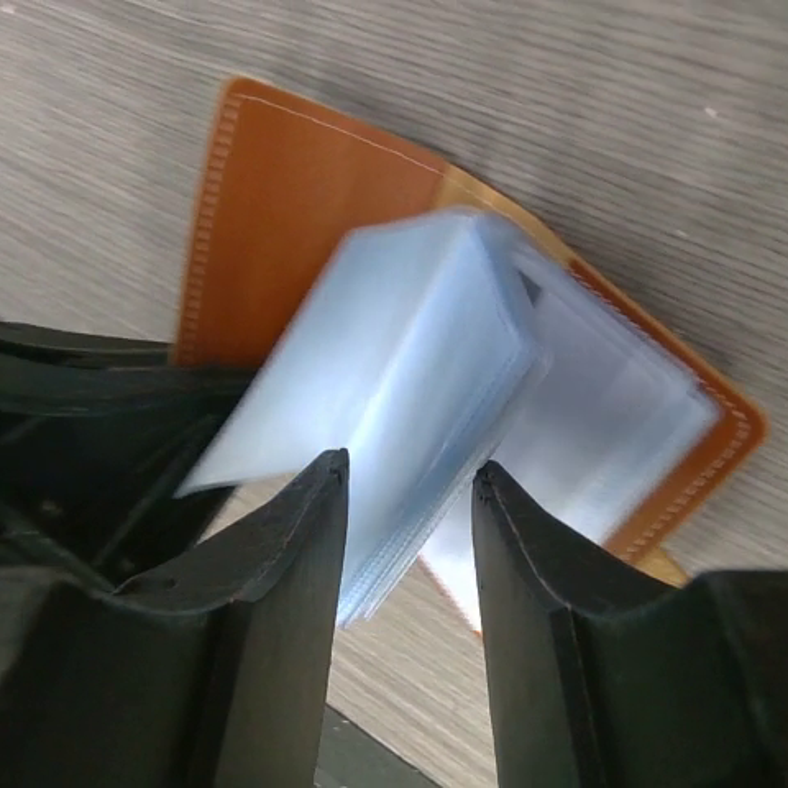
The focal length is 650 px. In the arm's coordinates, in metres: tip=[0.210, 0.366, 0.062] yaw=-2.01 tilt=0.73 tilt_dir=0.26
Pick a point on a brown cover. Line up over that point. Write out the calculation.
Brown cover: at (302, 173)
Going straight down, the gripper lands at: (407, 470)
Gap right in the image ≈ -0.038 m
Gap up in the image ≈ 0.065 m
Image right, in the arm's axes = (cos(yaw), sin(yaw)) = (cos(-2.01), sin(-2.01)) = (-0.425, -0.905)
Image up, in the arm's axes = (-sin(yaw), cos(yaw)) = (0.905, -0.425)
Move = gap right × image right + gap up × image up = -0.038 × (-0.425, -0.905) + 0.065 × (0.905, -0.425) = (0.075, 0.007) m
Goal = tip + move = (0.210, 0.366) + (0.075, 0.007) = (0.285, 0.373) m
Length of the move = √(0.075² + 0.007²) = 0.075 m
Lined up before the move (within 0.02 m)? 0.075 ≥ 0.02, so no
